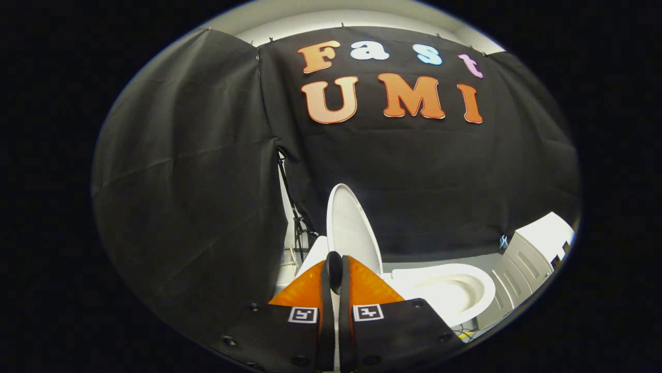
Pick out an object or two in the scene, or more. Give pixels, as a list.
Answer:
- white toilet lid (351,228)
- white cabinet (532,254)

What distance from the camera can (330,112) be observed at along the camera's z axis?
3.079ft

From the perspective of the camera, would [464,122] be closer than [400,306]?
No

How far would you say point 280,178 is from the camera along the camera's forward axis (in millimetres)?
1285

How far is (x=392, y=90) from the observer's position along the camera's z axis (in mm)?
802

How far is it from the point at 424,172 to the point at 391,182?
0.247 m

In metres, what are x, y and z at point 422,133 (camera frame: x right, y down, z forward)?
(0.531, -0.424, 0.899)

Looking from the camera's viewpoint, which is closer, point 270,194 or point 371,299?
point 371,299

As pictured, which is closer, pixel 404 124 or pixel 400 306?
pixel 400 306

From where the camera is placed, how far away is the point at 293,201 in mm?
1366

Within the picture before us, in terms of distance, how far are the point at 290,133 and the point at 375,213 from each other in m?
0.898

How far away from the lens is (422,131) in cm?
89.0

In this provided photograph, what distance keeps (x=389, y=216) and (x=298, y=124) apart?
1006 mm

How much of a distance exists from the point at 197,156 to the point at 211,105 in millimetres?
283

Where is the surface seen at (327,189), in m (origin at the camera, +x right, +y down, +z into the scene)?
(-0.071, -0.031, 1.249)

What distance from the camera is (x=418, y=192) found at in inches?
42.76

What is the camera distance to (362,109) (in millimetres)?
898

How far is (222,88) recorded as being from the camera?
1.730 feet
